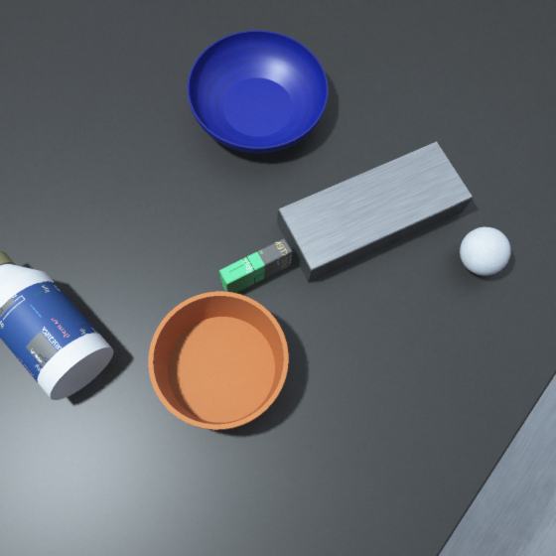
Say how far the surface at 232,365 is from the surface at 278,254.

~10 cm

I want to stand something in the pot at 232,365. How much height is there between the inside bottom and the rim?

~4 cm

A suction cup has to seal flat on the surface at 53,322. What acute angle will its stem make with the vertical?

~20°

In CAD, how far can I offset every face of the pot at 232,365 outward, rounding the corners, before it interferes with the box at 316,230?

~5 cm

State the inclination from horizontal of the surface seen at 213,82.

~30°

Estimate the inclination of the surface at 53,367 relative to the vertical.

~67°

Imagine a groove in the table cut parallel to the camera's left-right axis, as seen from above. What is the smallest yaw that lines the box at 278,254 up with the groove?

~29°

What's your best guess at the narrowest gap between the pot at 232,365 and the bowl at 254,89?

~13 cm

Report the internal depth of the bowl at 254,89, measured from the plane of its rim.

~3 cm

